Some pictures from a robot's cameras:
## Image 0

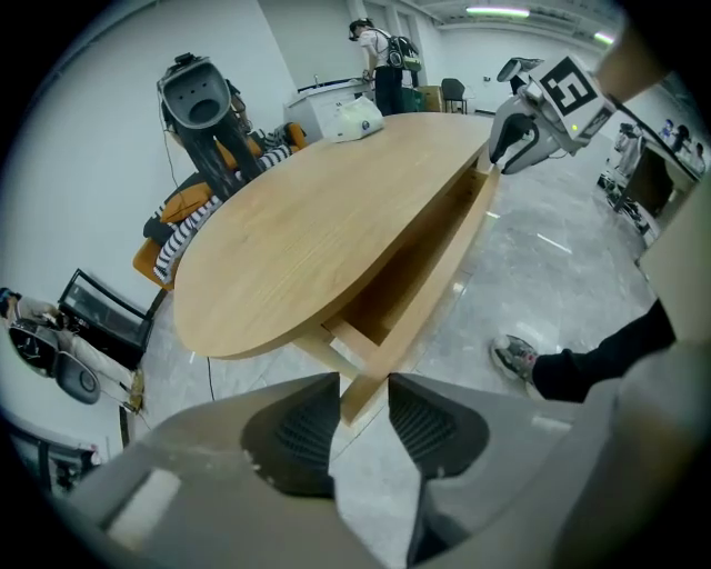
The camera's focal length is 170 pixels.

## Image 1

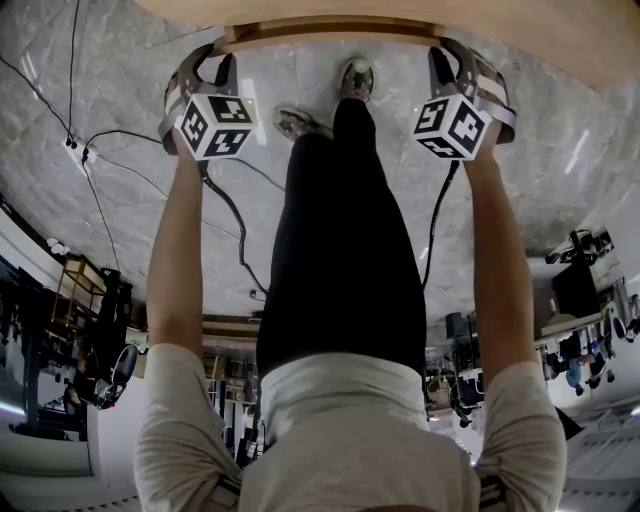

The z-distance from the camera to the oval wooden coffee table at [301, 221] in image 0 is 16.9 cm.
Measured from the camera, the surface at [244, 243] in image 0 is 18.2 cm away.
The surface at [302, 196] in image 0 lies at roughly 20.6 cm from the camera.
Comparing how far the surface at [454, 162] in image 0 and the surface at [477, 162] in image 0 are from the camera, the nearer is the surface at [454, 162] in image 0.
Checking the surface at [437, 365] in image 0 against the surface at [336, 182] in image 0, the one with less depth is the surface at [336, 182] in image 0.
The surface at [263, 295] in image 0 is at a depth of 12.7 cm.
